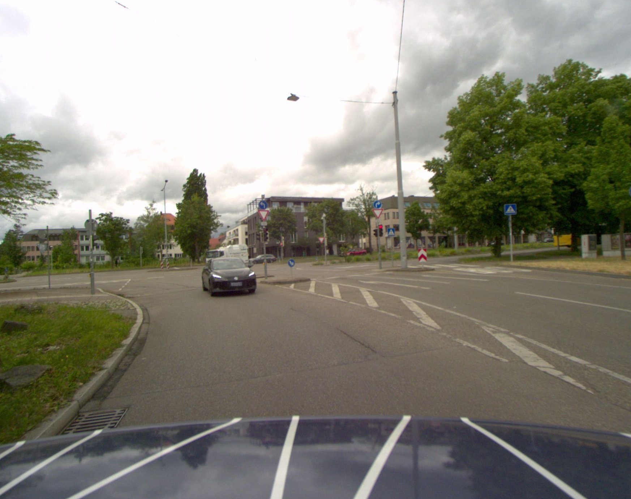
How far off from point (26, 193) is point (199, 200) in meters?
32.6

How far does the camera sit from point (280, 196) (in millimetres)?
74681

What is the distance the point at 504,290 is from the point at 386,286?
4.28 metres

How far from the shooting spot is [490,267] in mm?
20628

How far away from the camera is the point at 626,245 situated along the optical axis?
22108 millimetres

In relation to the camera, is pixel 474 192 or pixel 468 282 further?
pixel 474 192

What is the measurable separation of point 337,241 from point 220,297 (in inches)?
2548

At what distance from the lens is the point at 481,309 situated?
8221 mm

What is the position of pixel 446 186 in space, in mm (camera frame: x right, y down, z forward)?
(9397, -4592, 24506)

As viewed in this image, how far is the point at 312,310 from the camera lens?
8.65 meters

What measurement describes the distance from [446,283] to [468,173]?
46.5 feet

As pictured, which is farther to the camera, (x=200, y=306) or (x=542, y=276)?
(x=542, y=276)

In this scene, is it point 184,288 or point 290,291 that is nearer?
point 290,291

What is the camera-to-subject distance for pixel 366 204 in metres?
55.8

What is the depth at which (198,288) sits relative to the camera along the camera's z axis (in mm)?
18065

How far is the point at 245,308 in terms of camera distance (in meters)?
10.2

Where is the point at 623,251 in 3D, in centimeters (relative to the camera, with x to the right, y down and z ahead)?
(1580, 9, 1792)

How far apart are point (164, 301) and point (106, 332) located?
6475 mm

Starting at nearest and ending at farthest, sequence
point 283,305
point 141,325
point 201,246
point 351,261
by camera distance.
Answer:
1. point 141,325
2. point 283,305
3. point 351,261
4. point 201,246

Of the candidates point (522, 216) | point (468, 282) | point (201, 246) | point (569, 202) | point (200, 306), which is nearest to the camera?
point (200, 306)

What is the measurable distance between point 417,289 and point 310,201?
6698cm

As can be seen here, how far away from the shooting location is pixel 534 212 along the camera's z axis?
23.3 metres

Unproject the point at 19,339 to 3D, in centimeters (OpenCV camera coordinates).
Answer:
(-595, 180, 624)
